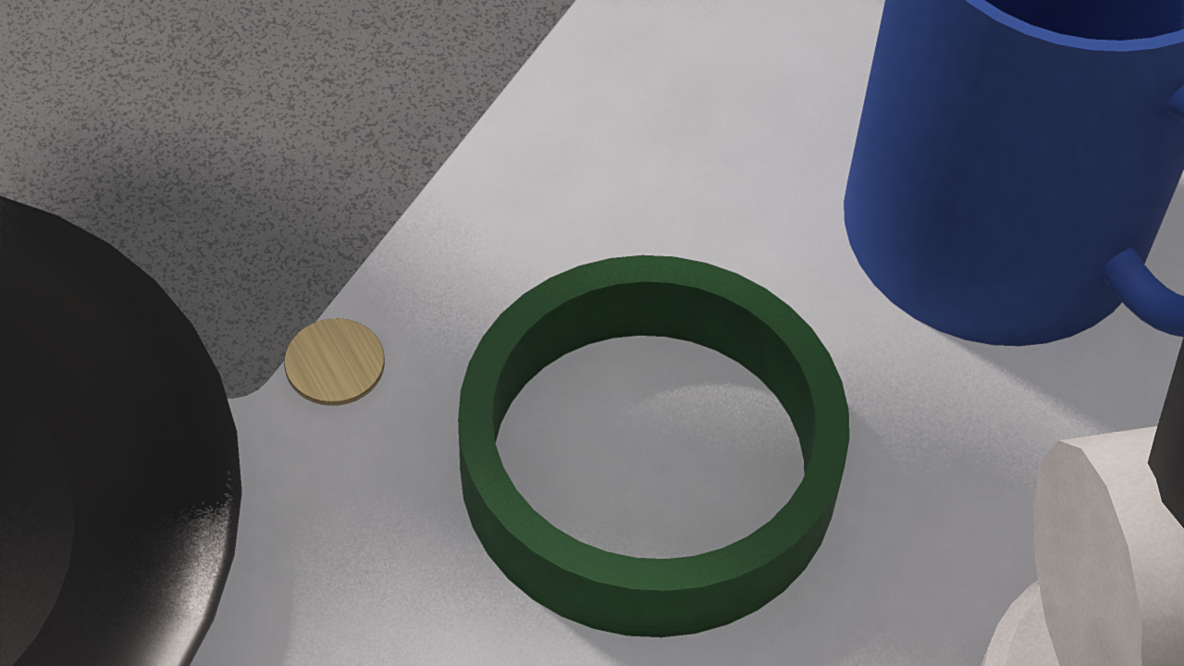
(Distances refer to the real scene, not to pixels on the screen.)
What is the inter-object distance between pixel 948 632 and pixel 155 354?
0.655 ft

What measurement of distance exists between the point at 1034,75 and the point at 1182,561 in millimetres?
129

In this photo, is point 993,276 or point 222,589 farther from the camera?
point 993,276

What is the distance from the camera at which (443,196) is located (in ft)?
1.91

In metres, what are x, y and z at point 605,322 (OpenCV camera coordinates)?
(0.003, -0.003, 0.550)

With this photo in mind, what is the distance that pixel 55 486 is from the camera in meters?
0.52

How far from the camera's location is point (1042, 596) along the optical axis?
441 millimetres

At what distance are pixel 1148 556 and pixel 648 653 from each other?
152 mm

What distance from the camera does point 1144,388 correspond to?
0.55 metres

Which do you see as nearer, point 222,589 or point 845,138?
point 222,589

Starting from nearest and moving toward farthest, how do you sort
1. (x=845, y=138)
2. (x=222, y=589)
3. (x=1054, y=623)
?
(x=1054, y=623), (x=222, y=589), (x=845, y=138)

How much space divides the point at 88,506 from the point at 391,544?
0.236 ft

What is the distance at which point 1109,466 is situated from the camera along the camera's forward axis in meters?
0.40

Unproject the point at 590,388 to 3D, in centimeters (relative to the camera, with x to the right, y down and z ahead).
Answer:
(0.0, 1.4, 54.9)

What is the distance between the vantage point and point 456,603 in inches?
20.29

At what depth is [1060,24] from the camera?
56.9 centimetres

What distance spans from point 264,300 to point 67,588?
0.305 ft

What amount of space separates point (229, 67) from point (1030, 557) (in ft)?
0.82

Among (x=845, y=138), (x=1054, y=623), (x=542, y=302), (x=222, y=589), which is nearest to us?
(x=1054, y=623)

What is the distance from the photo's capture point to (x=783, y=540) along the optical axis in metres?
0.50

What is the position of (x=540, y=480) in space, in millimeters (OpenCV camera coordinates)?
(-12, 36, 534)

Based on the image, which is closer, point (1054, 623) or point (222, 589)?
point (1054, 623)

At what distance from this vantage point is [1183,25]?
535 mm
